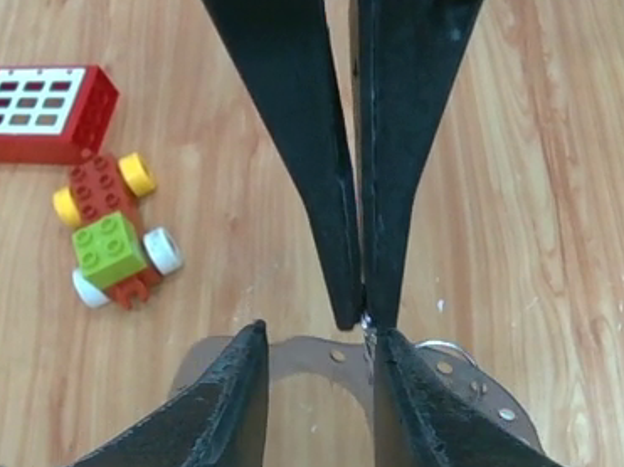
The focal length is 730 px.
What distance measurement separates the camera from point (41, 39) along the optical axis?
58.6 centimetres

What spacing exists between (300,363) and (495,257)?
0.124m

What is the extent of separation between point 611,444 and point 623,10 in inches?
10.88

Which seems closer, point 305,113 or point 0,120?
point 305,113

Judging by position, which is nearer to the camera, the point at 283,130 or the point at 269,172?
the point at 283,130

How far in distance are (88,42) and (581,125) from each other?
371mm

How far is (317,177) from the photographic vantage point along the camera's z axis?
0.435ft

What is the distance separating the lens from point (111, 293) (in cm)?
42.9

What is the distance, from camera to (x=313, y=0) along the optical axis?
0.109m

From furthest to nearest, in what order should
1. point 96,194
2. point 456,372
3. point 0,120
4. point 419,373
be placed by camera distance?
point 0,120
point 96,194
point 456,372
point 419,373

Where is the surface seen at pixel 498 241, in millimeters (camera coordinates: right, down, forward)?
(106, 4, 410)

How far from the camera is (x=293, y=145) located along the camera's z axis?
0.129 meters

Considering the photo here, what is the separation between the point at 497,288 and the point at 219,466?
336 millimetres

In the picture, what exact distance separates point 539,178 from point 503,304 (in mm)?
82

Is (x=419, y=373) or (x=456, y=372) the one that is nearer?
(x=419, y=373)

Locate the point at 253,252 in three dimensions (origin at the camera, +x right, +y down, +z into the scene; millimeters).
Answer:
(-36, 12, 446)

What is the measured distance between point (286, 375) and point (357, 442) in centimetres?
5.5

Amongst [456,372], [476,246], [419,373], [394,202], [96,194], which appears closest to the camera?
[419,373]

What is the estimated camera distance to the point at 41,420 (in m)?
0.428

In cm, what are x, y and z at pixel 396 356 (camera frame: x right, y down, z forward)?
(1.4, 2.1, 12.3)

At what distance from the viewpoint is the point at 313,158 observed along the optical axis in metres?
0.130

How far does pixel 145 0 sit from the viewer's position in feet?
1.892

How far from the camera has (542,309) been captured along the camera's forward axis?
38.5cm
